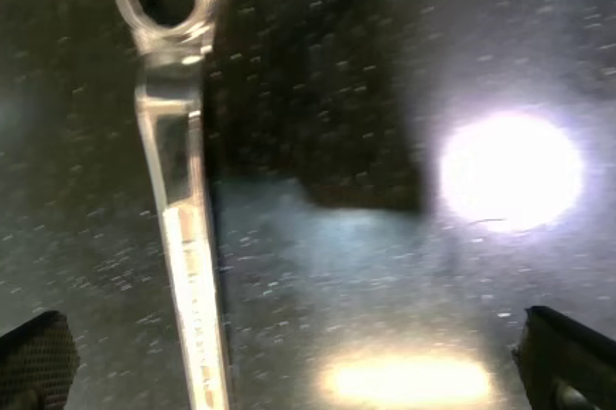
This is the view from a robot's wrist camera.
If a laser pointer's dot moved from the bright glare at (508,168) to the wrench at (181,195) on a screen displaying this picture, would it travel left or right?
left
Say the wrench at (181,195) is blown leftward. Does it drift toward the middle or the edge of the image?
the edge
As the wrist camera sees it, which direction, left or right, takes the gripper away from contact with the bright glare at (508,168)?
left
